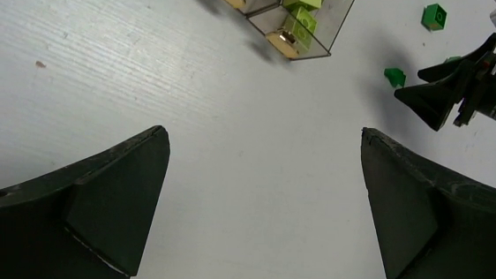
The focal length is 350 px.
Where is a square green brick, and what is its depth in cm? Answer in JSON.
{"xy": [434, 18], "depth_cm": 55.5}
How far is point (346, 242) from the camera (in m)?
0.463
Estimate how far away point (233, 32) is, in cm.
37.1
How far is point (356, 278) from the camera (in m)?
0.472
